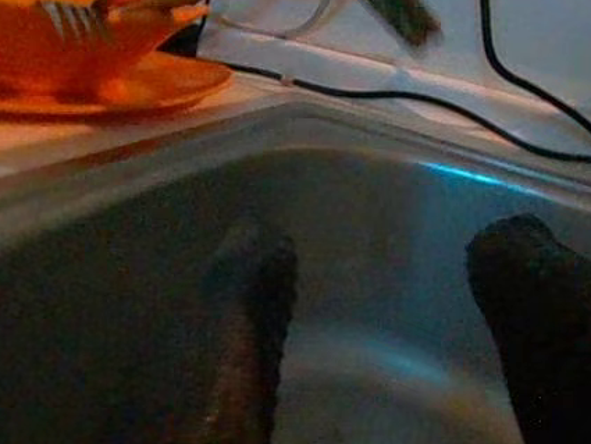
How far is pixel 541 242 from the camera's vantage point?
8.6 centimetres

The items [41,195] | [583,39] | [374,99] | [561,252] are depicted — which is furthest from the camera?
[374,99]

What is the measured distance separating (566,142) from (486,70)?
83 millimetres

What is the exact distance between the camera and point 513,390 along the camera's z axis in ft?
0.274

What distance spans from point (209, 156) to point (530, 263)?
0.244 m

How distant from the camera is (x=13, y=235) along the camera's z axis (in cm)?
20.8

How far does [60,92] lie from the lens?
342 mm

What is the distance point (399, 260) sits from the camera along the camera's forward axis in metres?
0.381

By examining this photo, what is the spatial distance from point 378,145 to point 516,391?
0.994 feet

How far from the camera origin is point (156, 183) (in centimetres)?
27.2

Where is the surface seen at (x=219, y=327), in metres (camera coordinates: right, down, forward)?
(-0.009, 0.013, 0.069)

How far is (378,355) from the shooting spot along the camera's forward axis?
0.399 meters

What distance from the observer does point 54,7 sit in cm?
26.6

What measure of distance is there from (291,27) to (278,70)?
1.53 inches

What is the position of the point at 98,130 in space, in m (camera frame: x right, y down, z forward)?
(-0.107, -0.050, 0.313)

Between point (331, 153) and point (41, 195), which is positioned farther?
point (331, 153)

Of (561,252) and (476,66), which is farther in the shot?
(476,66)

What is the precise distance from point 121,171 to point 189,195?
0.038 metres

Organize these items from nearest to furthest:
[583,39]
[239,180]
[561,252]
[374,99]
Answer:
[561,252]
[239,180]
[583,39]
[374,99]

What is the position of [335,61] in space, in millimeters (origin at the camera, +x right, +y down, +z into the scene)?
(34, -136, 468)

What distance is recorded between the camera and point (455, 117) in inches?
16.89
